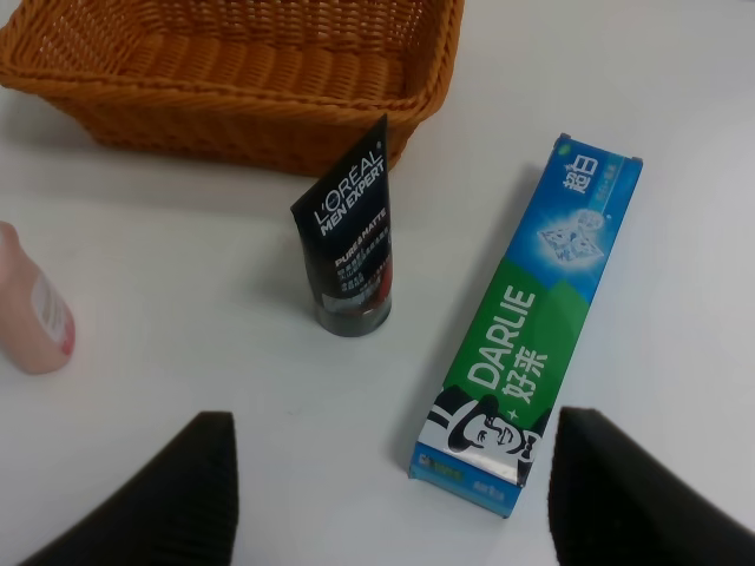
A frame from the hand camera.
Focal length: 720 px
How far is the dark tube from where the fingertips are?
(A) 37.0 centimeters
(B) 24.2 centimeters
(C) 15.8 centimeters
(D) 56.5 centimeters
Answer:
(B) 24.2 centimeters
